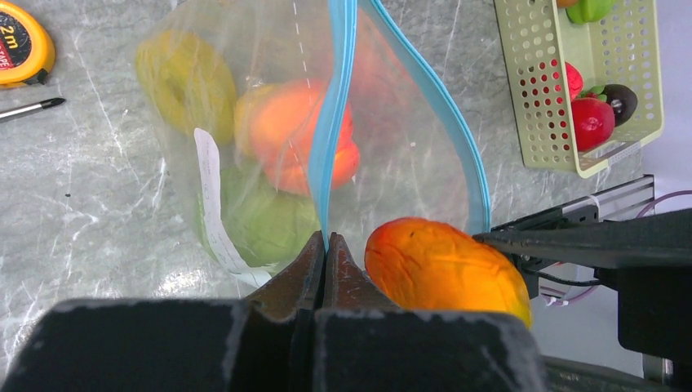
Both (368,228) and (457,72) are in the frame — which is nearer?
(368,228)

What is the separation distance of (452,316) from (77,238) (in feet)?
1.124

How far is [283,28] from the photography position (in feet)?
1.106

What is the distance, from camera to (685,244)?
12.0 centimetres

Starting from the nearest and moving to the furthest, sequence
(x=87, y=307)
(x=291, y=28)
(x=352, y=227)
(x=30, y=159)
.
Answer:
(x=87, y=307), (x=30, y=159), (x=291, y=28), (x=352, y=227)

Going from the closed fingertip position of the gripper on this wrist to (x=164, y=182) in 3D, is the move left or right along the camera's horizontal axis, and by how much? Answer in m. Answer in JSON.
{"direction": "left", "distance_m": 0.154}

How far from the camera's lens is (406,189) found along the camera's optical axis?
423 millimetres

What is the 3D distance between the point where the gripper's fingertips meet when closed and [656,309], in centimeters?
14.8

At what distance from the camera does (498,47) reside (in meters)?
0.464

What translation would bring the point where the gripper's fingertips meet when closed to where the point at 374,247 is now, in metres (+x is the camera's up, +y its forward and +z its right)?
(-0.006, 0.019, 0.020)

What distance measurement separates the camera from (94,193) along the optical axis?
288 mm

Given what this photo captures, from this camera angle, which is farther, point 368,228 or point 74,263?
point 368,228

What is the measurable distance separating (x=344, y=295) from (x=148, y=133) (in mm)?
288

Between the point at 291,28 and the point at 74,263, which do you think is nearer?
the point at 74,263

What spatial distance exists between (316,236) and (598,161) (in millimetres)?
471

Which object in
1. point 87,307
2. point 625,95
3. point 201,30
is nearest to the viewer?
point 87,307

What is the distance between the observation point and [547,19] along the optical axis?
1.318 feet

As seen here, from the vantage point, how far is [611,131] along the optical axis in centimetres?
48.0

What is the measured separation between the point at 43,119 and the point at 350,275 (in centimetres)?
30.4

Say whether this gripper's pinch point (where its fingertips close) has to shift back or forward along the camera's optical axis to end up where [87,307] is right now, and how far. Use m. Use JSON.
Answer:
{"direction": "back", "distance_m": 0.115}

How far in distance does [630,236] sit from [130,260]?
0.344m

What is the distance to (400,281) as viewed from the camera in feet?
0.503

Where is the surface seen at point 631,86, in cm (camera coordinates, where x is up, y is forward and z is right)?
(16.7, 51.8, 42.6)

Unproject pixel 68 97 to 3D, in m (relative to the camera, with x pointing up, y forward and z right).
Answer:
(0.079, 0.275, -0.219)

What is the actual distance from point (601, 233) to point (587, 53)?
0.546m

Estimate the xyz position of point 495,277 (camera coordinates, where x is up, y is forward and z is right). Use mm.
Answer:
(-32, 144, 62)

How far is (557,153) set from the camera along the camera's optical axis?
17.62 inches
